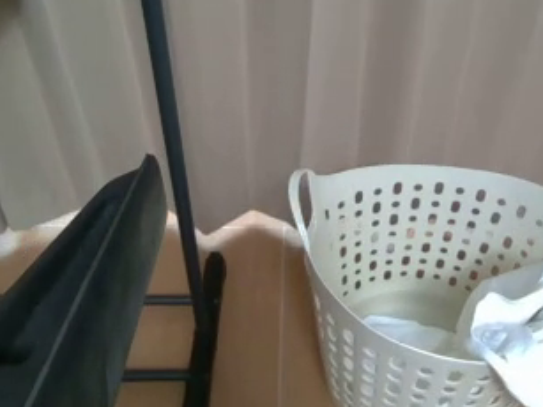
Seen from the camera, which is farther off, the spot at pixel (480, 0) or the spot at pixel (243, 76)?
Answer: The spot at pixel (243, 76).
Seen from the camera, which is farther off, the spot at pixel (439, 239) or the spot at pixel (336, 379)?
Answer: The spot at pixel (439, 239).
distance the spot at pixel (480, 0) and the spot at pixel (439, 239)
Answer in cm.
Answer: Approx. 40.4 centimeters.
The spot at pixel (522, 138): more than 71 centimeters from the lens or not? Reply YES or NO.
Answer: YES.
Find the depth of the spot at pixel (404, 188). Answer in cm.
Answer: Approx. 93.1 centimeters.
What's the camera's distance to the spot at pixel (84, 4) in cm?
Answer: Approx. 92.8 centimeters.
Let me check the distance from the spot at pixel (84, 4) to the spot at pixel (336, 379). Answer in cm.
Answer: Approx. 69.3 centimeters.
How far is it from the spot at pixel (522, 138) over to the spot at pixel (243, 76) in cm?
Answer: Approx. 54.3 centimeters.
